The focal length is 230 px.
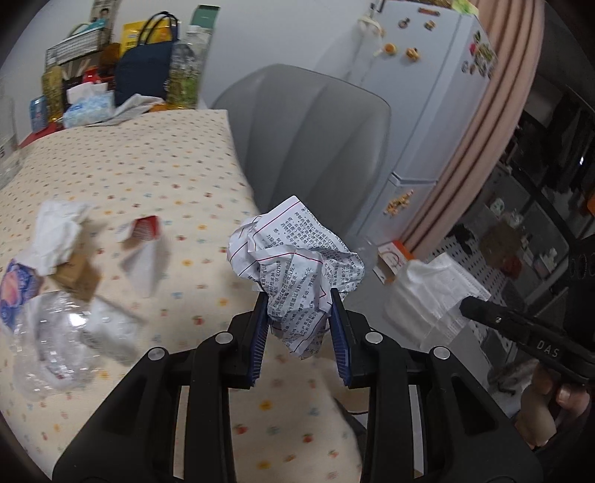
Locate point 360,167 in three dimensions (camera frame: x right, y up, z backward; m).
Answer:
(0.120, 0.133, -0.406)

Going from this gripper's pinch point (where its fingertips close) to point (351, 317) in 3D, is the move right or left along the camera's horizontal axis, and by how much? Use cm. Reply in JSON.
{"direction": "right", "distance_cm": 2.3}

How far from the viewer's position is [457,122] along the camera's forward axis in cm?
77.7

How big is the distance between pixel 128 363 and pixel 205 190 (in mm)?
210

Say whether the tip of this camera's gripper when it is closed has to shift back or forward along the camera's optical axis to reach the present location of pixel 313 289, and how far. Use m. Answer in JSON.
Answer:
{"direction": "back", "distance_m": 0.032}

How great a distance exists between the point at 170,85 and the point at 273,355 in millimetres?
605

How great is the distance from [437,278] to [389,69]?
0.996 meters

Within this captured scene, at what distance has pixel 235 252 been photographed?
0.362 ft

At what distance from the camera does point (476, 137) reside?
832mm

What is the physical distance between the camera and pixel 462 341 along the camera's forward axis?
1.062m

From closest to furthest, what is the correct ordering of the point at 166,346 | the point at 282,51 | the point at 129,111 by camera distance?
the point at 166,346
the point at 129,111
the point at 282,51

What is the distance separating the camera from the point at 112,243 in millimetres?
170

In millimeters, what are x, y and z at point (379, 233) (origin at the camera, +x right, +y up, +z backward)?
(441, 25, -1174)

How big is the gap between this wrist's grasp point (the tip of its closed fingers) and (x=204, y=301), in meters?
0.084

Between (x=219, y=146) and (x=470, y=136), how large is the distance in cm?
122.7

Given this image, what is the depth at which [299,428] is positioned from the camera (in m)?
0.117

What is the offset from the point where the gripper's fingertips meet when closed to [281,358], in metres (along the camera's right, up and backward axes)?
(-0.011, -0.055, -0.023)

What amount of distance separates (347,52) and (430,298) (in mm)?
1170

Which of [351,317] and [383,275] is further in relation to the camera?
[383,275]

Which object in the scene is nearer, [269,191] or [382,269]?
[269,191]

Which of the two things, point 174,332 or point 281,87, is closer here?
point 174,332

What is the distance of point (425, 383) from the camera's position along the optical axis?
0.055 m

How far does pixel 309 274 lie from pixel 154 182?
0.830 feet

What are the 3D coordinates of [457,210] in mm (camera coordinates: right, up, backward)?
(888, 153, -1036)

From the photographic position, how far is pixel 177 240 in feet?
0.652

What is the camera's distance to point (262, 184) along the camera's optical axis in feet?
1.986

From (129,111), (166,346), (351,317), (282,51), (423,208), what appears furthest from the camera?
(423,208)
